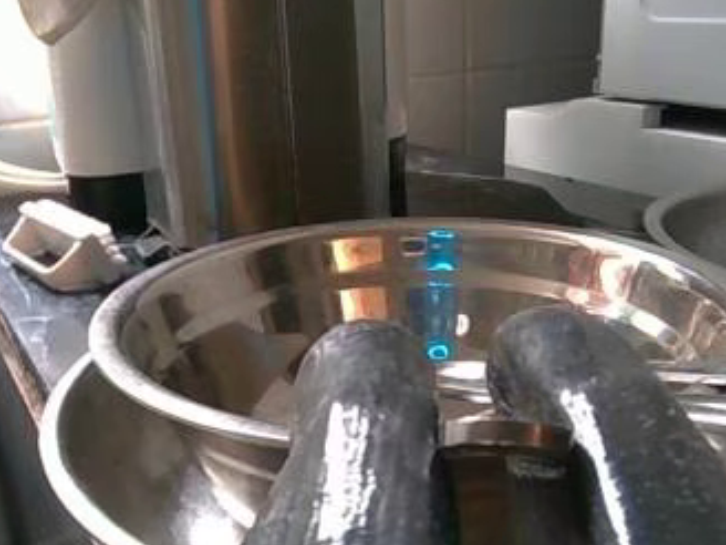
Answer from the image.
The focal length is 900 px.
1. Is it the spot at (x=682, y=486) or the spot at (x=299, y=324) that's farther from the camera?
It's the spot at (x=299, y=324).
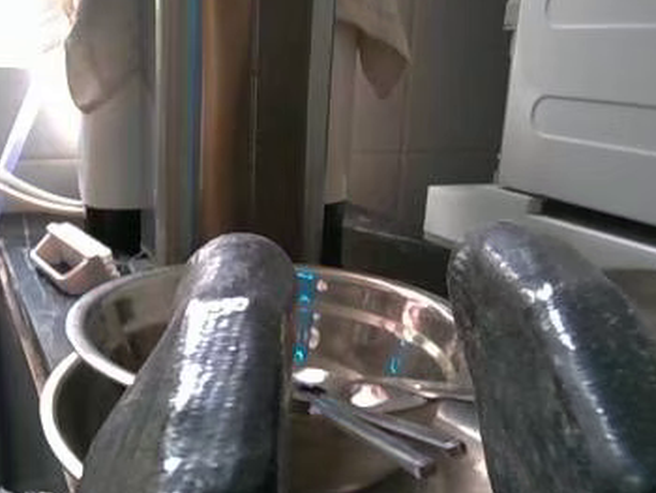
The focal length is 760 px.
2. Is it the spot at (x=270, y=263) or the spot at (x=574, y=471) that's farther from the camera?
It's the spot at (x=270, y=263).
